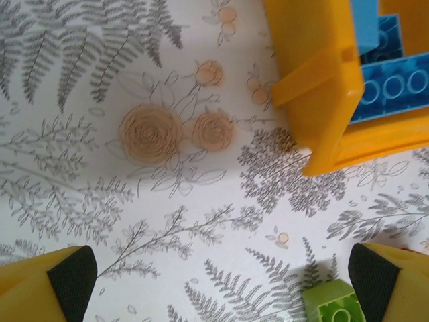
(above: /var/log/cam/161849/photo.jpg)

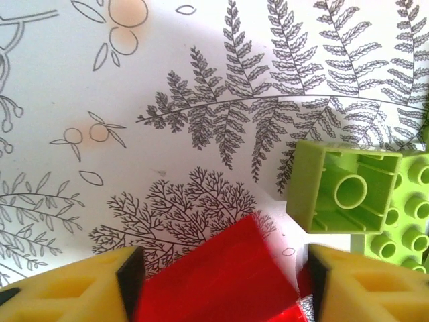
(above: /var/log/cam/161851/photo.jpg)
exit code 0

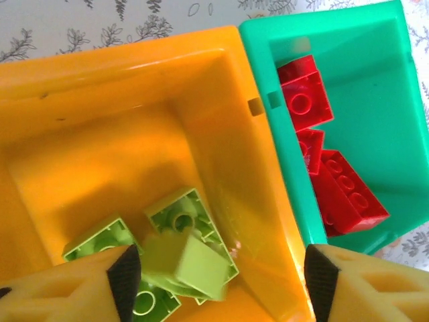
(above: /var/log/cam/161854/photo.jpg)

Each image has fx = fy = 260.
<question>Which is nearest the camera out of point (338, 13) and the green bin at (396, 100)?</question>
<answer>point (338, 13)</answer>
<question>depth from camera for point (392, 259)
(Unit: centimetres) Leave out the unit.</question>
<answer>27.9</answer>
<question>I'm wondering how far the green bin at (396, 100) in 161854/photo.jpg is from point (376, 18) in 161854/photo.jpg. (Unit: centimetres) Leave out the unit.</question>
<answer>5.6</answer>
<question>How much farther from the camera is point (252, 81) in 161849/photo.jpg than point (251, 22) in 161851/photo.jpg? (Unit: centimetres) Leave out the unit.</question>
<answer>8.9</answer>
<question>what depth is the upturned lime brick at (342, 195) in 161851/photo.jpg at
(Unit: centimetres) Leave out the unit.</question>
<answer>10.1</answer>
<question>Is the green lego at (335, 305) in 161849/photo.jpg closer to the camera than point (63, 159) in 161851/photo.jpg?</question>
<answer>Nope.</answer>
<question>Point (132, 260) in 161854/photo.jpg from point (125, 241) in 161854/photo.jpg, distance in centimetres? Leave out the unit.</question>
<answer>5.0</answer>
